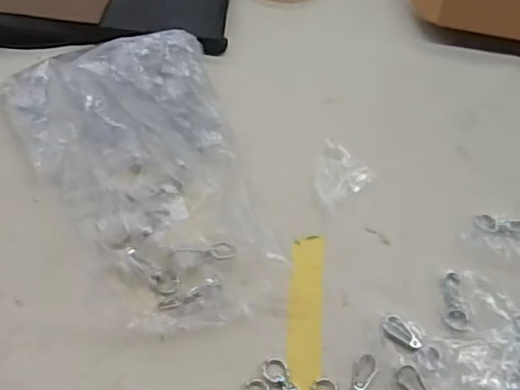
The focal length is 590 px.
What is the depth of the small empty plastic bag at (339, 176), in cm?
48.6
